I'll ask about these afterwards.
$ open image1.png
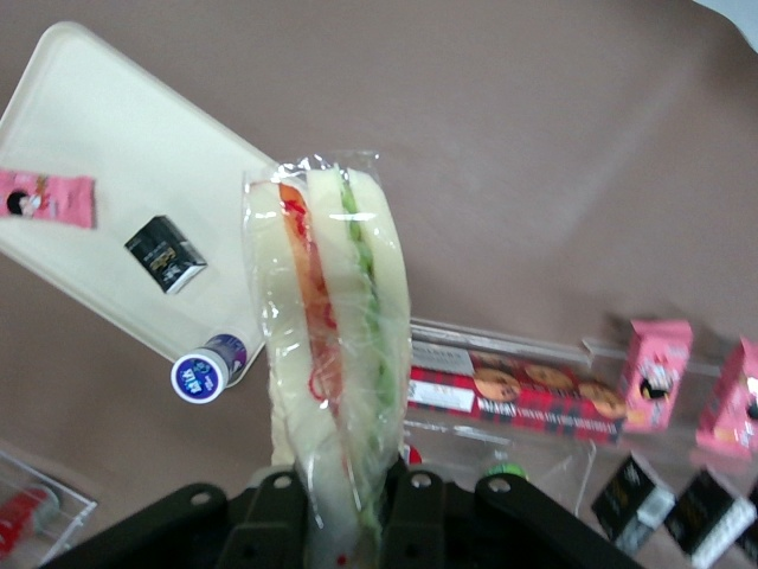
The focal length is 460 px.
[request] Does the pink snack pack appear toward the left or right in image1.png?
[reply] Left
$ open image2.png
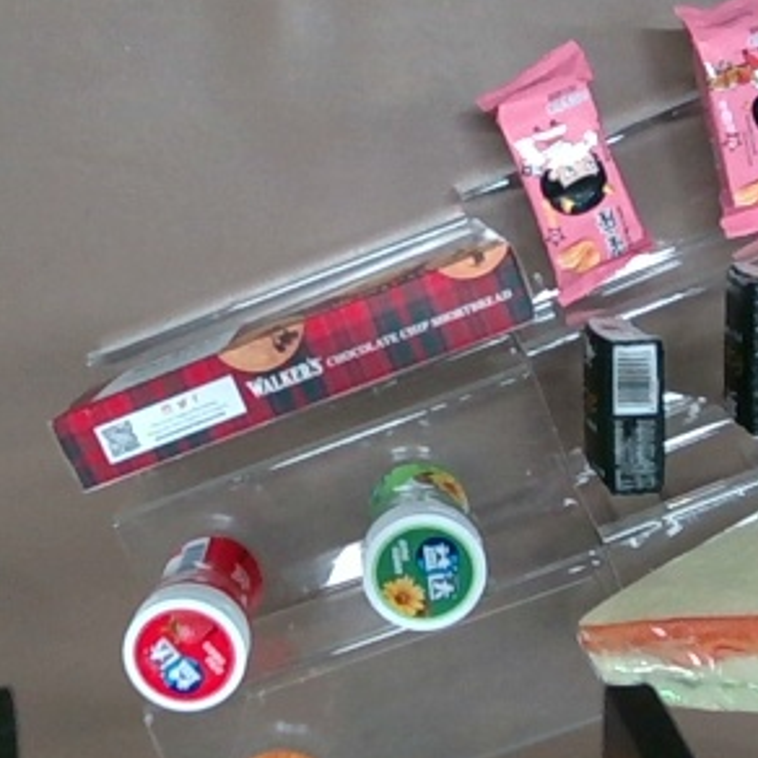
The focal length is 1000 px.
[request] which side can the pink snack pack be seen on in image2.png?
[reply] Right
